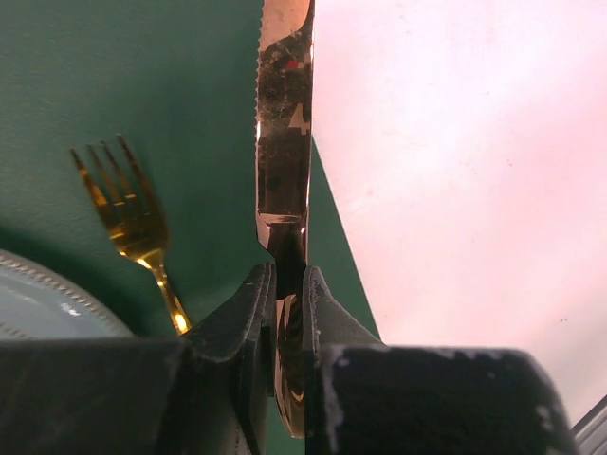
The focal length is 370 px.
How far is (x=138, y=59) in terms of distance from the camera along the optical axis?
0.150m

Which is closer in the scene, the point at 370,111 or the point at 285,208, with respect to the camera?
the point at 285,208

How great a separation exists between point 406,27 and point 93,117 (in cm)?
16.2

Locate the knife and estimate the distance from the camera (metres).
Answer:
(283, 143), 0.125 metres

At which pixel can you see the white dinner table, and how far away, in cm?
(456,191), 23.8 cm

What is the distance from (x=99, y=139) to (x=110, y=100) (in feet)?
0.054

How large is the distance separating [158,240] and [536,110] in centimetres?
25.7

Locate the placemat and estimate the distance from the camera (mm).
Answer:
(142,94), 153 mm

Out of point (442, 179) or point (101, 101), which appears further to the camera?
point (442, 179)

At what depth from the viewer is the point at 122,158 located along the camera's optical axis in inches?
6.06

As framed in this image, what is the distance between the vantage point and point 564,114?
26.7 cm

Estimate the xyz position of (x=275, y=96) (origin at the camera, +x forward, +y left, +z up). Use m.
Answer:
(0.121, 0.010, 0.044)

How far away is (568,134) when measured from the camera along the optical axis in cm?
27.3

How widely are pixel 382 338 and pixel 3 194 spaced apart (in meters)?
0.207

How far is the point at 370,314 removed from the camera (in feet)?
0.741

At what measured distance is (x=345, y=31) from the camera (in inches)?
7.30

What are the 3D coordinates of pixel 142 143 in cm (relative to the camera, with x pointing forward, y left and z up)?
(15.6, 7.0, 3.7)

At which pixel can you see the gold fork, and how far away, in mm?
(128, 205), 157 mm

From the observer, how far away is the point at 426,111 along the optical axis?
0.708ft

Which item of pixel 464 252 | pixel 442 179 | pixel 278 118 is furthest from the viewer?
pixel 464 252

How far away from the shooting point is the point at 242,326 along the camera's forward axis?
84 millimetres
